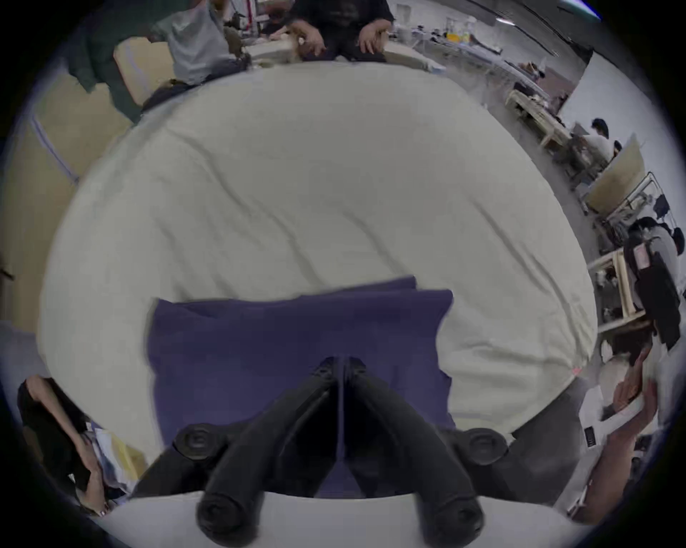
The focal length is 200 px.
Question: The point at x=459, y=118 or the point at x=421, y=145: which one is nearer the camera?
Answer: The point at x=421, y=145

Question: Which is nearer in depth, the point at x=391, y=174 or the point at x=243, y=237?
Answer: The point at x=243, y=237

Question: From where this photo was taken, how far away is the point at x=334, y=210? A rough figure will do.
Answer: 8 in

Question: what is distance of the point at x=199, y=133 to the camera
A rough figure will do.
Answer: 10 in

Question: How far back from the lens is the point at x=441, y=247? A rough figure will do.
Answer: 8 in

